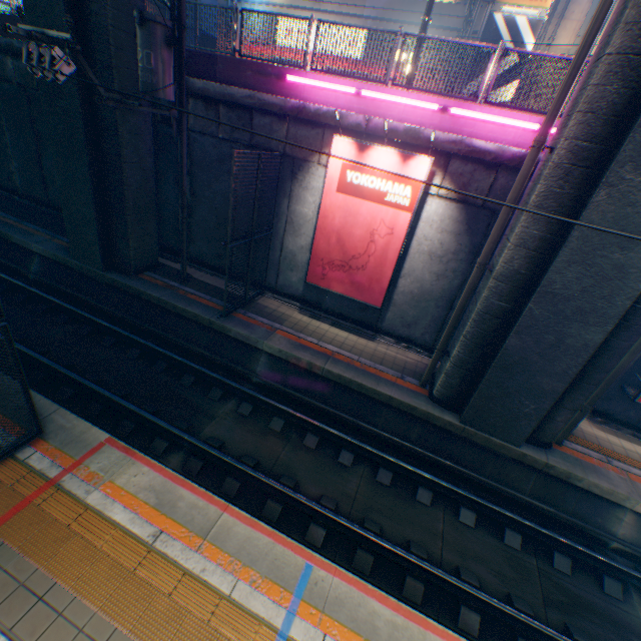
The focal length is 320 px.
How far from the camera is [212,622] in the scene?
13.7 ft

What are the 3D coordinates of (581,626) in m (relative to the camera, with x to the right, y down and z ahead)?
(4.95, 5.80, 6.08)

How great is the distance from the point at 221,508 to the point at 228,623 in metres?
1.53

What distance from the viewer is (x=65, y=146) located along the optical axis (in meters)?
9.61

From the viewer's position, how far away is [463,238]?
9.09m

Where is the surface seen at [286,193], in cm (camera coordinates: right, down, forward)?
(-110, -414, 1048)

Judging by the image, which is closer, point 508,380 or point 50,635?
point 50,635

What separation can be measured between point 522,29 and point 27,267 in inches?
1000

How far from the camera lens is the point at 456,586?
603 cm

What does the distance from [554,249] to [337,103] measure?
6947 millimetres

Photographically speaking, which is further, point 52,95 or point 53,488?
point 52,95

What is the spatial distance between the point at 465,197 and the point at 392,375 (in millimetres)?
5322

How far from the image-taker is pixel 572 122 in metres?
5.70

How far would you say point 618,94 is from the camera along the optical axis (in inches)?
207

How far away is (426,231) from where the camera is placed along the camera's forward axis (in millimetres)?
9359

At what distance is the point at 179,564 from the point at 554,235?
861cm

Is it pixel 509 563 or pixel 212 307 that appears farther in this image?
pixel 212 307

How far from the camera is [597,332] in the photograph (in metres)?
6.39

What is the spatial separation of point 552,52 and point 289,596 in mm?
28072

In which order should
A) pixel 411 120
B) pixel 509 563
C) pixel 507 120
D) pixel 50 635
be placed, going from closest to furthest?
pixel 50 635, pixel 509 563, pixel 507 120, pixel 411 120

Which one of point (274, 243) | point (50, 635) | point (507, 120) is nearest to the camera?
point (50, 635)

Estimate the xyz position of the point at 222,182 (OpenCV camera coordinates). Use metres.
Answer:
(-3.41, -4.81, 11.19)

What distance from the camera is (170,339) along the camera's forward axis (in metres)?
10.8
